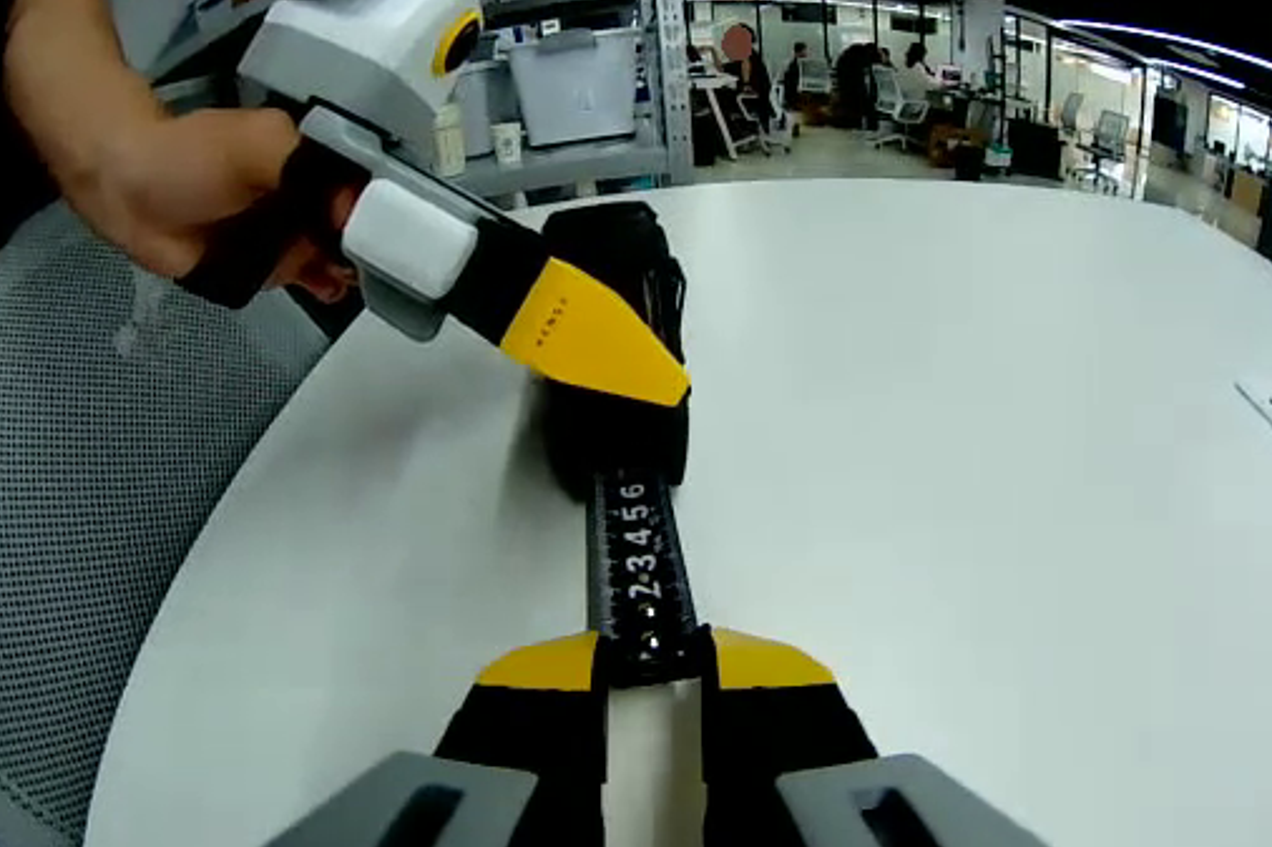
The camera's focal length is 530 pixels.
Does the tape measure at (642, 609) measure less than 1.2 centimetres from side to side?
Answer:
nope
